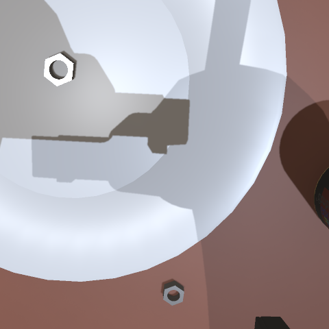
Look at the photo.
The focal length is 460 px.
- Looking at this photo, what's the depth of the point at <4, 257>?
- 282 mm
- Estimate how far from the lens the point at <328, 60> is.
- 271 mm
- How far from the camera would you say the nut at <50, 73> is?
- 256 mm
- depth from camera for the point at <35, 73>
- 263 mm
